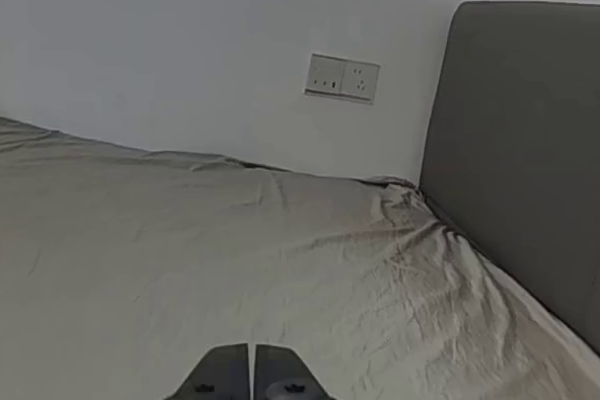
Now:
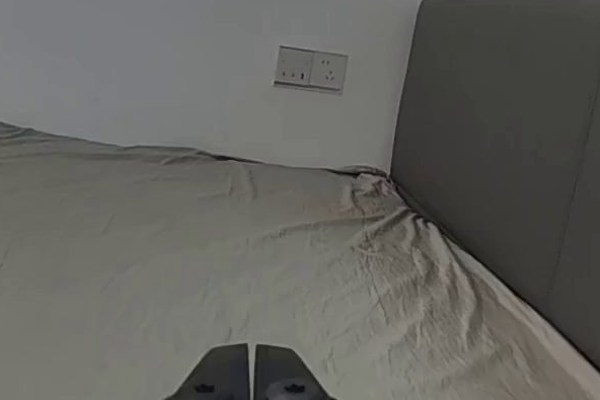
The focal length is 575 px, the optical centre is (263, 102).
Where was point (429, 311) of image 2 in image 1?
[463, 326]
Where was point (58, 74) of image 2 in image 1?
[87, 76]
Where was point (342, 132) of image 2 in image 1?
[371, 141]
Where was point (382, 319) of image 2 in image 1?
[418, 334]
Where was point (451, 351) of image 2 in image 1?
[487, 368]
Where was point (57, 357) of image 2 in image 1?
[91, 370]
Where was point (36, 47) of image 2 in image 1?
[66, 48]
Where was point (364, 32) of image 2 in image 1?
[396, 42]
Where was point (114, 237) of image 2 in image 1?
[145, 245]
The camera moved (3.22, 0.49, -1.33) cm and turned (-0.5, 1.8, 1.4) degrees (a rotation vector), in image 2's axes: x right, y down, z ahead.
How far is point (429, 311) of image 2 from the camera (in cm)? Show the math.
Match in image 1: (463, 326)
Lens distortion: too large to triangulate
Depth ≈ 79.4 cm
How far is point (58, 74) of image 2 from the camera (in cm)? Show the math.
Match in image 1: (87, 76)
Lens distortion: too large to triangulate
Depth ≈ 136.9 cm
